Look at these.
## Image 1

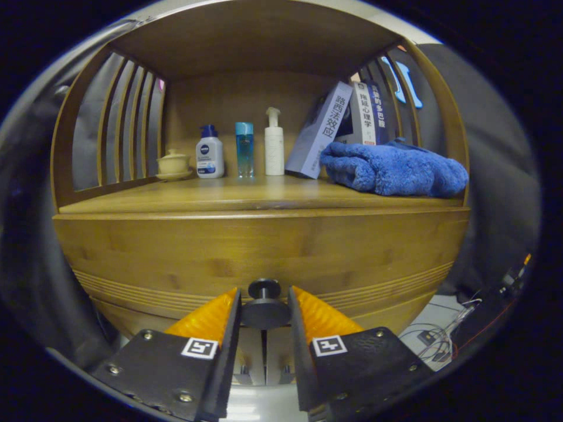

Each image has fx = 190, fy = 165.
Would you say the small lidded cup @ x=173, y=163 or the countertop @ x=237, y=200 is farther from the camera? the small lidded cup
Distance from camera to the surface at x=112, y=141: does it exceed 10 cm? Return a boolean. true
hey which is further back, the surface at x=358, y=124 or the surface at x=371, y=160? the surface at x=358, y=124
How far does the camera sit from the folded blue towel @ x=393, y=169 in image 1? 15.6 cm
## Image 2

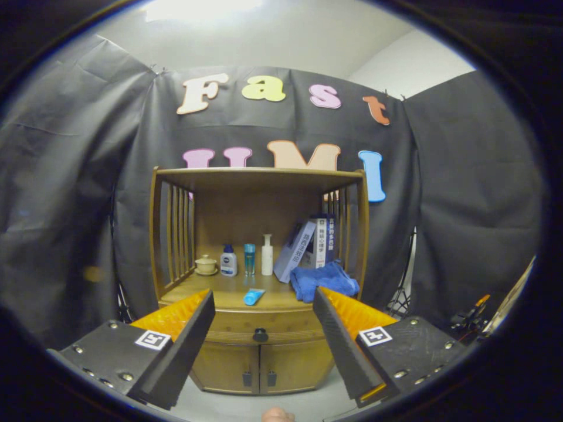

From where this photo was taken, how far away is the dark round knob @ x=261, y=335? 36.7 cm
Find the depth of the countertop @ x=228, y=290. 51.5 cm
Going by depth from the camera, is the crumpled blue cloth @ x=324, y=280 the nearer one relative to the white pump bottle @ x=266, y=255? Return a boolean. true
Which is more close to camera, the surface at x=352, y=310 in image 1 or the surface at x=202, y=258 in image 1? the surface at x=202, y=258 in image 1
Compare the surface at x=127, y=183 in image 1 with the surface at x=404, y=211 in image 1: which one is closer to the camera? the surface at x=404, y=211 in image 1
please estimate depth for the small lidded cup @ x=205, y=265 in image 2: 63.2 cm
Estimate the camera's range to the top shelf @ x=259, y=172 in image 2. 45.5 cm
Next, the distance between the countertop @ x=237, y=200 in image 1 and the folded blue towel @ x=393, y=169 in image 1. 14.4 cm
